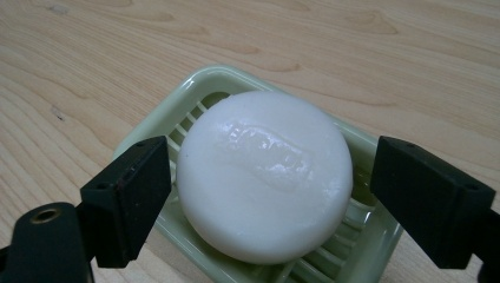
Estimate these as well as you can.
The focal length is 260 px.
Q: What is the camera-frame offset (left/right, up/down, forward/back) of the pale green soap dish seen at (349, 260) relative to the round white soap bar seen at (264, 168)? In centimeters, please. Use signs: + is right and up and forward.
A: [+3.2, -3.5, +0.7]
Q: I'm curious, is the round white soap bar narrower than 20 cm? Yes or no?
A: Yes.
